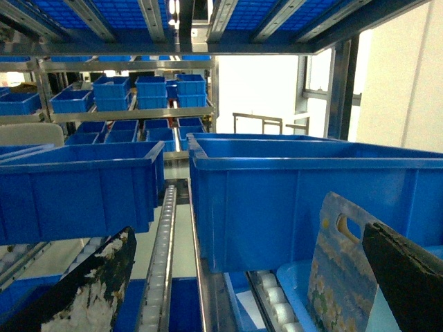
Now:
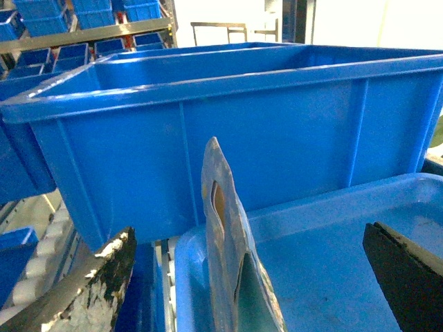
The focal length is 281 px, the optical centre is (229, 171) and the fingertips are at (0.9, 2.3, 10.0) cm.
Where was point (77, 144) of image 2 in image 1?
[231, 188]
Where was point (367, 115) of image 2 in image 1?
[416, 195]
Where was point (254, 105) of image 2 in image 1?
[343, 178]
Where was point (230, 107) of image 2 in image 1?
[327, 178]
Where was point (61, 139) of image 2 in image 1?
[224, 184]
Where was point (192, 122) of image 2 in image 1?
[302, 185]
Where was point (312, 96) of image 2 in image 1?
[379, 177]
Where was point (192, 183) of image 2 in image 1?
[293, 228]
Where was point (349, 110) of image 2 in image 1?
[403, 190]
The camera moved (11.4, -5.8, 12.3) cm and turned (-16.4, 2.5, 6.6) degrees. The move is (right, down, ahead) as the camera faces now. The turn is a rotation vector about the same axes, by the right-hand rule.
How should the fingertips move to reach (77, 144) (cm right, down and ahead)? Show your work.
Match in image 1: (231, 188)
Lens distortion: small
With the camera's turn undone = (231, 188) rotated by (16.4, -2.5, -6.6) degrees = (216, 107)
Disparity in x = 216 - 77 = 139 px
Pixels from centre = 216 - 229 = -13 px
Depth = (focal length * move right - pixels from centre * move ahead) / disparity = (281 * 11.4 - (-13) * 12.3) / 139 = (3203.4 - (-159.9)) / 139 = 3363.3 / 139 = 24.2 cm
Right of the camera: about -13.3 cm
Down from the camera: about -2.3 cm
From the fingertips = (right, down, depth) - fingertips = (-13.3, -2.3, 24.2) - (0.9, 2.3, 10.0) = (-14.2, -4.6, 14.2) cm
Is that point where the fingertips would close? no
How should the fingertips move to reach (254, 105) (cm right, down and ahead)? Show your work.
Match in image 1: (343, 178)
Lens distortion: small
With the camera's turn undone = (343, 178) rotated by (16.4, -2.5, -6.6) degrees = (329, 84)
Disparity in x = 329 - 254 = 75 px
Pixels from centre = 329 - 229 = 100 px
Depth = (focal length * move right - pixels from centre * move ahead) / disparity = (281 * 11.4 - 100 * 12.3) / 75 = (3203.4 - 1230) / 75 = 1973.4 / 75 = 26.3 cm
Right of the camera = (x - centre x) * depth / focal length = (254 - 229) * 26.3 / 281 = 2.3 cm
Down from the camera = (y - centre y) * depth / focal length = (105 - 171) * 26.3 / 281 = -6.2 cm
From the fingertips = (right, down, depth) - fingertips = (2.3, -6.2, 26.3) - (0.9, 2.3, 10.0) = (1.4, -8.5, 16.3) cm
Is that point where the fingertips would close? no
